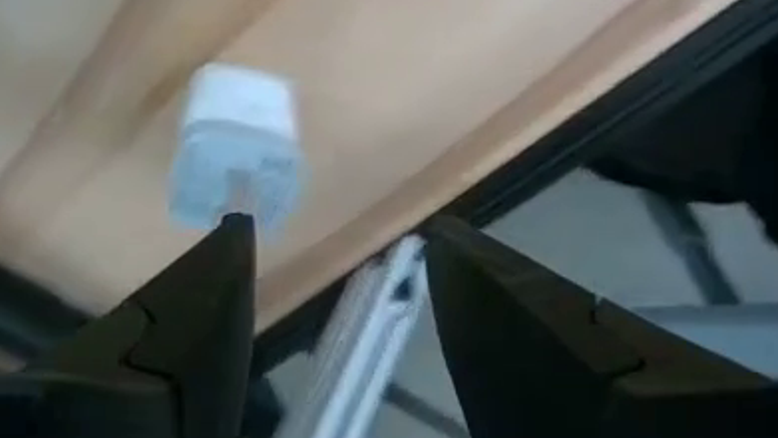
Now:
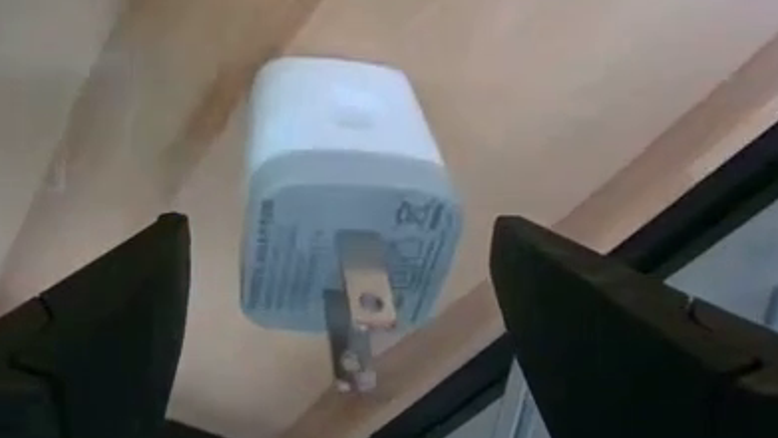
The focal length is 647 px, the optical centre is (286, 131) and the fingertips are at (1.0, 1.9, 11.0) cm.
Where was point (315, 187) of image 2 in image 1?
[223, 140]
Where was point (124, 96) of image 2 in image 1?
[106, 72]
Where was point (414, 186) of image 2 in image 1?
[280, 150]
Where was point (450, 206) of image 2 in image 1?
[295, 163]
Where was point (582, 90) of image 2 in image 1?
[397, 113]
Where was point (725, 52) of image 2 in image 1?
[483, 105]
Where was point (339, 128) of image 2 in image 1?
[241, 110]
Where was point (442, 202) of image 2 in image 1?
[291, 160]
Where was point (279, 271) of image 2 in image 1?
[194, 188]
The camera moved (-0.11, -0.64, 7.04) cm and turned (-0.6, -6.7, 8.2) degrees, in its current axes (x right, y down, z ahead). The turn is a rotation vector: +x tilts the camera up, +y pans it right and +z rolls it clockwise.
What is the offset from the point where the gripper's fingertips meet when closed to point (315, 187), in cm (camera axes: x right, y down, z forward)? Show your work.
In image 1: (223, 140)
Lens distortion: small
With the camera's turn undone = (223, 140) rotated by (0.6, 6.7, -8.2) degrees = (300, 137)
Disparity in y = 137 - 187 = -50 px
Pixels from centre = 137 - 131 = 6 px
Depth = (focal length × move down - pixels from centre × move ahead) / disparity = (647 × (-0.64) - 6 × 7.04) / (-50) = (-414.08 - 42.24) / (-50) = -456.32 / (-50) = 9.1 cm
Right of the camera = (x - centre x) × depth / focal length = (315 - 286) × 9.1 / 647 = 0.4 cm
Down from the camera = (y - centre y) × depth / focal length = (187 - 131) × 9.1 / 647 = 0.8 cm
From the fingertips = (right, down, depth) - fingertips = (0.4, 0.8, 9.1) - (1.0, 1.9, 11.0) = (-0.6, -1.1, -1.9) cm
Between the fingers? maybe
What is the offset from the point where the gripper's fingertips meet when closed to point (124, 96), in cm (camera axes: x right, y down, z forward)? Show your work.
In image 1: (106, 72)
Lens distortion: small
With the camera's turn undone = (106, 72) rotated by (0.6, 6.7, -8.2) degrees = (178, 87)
Disparity in x = 178 - 124 = 54 px
Pixels from centre = 178 - 286 = -108 px
Depth = (focal length × move right - pixels from centre × move ahead) / disparity = (647 × (-0.11) - (-108) × 7.04) / 54 = (-71.17 - (-760.32)) / 54 = 689.15 / 54 = 12.8 cm
Right of the camera = (x - centre x) × depth / focal length = (124 - 286) × 12.8 / 647 = -3.2 cm
Down from the camera = (y - centre y) × depth / focal length = (96 - 131) × 12.8 / 647 = -0.7 cm
From the fingertips = (right, down, depth) - fingertips = (-3.2, -0.7, 12.8) - (1.0, 1.9, 11.0) = (-4.2, -2.6, 1.8) cm
Between the fingers? no
